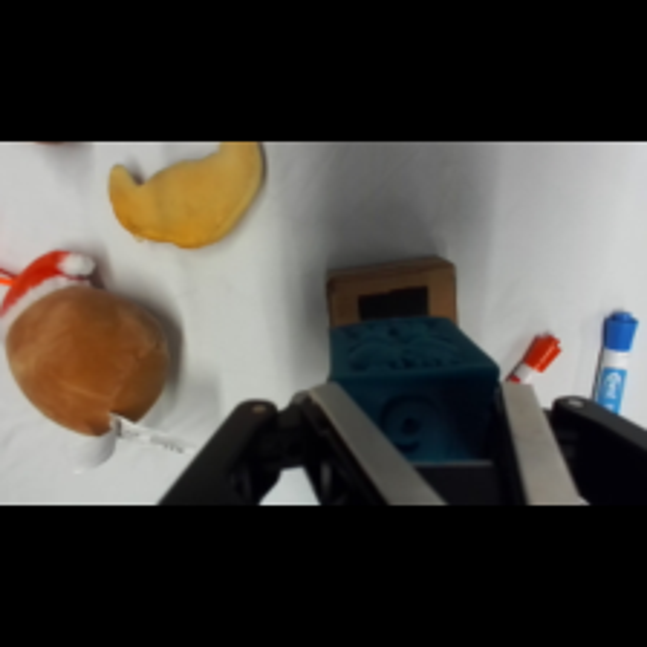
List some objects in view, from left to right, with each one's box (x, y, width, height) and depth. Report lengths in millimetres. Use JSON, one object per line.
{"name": "brown round plush toy", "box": [0, 251, 168, 188], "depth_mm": 217}
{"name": "yellow croissant plush toy", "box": [110, 142, 156, 106], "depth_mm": 228}
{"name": "brown wooden block", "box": [326, 257, 133, 69], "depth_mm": 230}
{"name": "red marker", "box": [508, 335, 52, 49], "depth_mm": 279}
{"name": "blue marker", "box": [595, 312, 43, 101], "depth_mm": 275}

